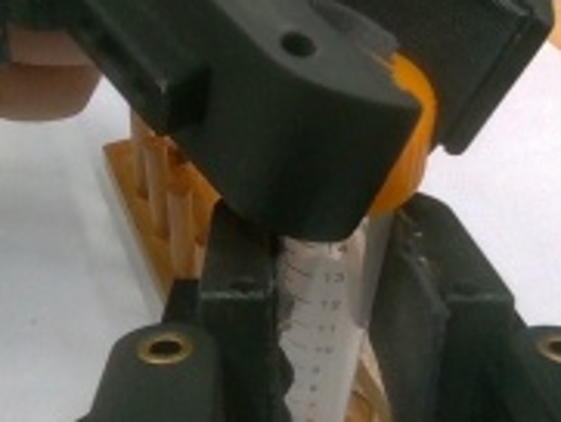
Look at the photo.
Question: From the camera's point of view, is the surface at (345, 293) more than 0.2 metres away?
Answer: No

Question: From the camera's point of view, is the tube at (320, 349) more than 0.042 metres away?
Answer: Yes

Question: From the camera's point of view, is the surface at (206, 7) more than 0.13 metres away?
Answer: No

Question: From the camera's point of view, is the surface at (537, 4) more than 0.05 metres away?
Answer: Yes

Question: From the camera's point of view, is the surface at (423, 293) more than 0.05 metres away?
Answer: Yes

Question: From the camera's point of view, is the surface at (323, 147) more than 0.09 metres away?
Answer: No

